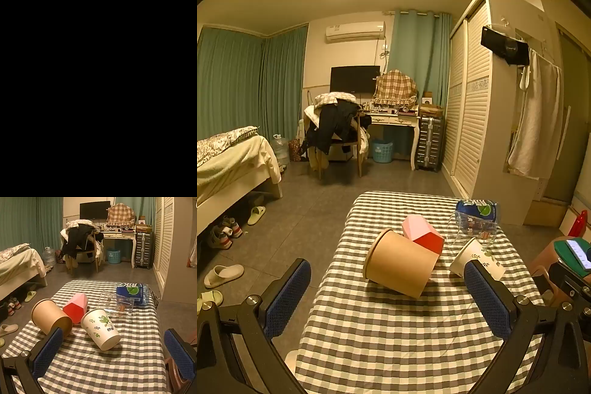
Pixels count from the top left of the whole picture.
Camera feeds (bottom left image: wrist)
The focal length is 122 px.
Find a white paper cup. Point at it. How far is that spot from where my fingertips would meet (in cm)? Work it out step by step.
Where the fingertips would meet: at (115, 326), depth ≈ 12.9 cm
White paper cup: at (101, 328), depth ≈ 24.2 cm
Forward = object depth - fingertip depth = 24.2 - 12.9 = 11.3 cm
Right of the fingertips ≈ -2.7 cm
Down from the fingertips ≈ 3.6 cm
Distance = √(forward² + right² + down²) = √(11.3² + (-2.7)² + 3.6²) = 12.2 cm
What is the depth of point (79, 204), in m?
2.265
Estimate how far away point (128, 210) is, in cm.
208.7
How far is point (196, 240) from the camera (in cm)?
91.9
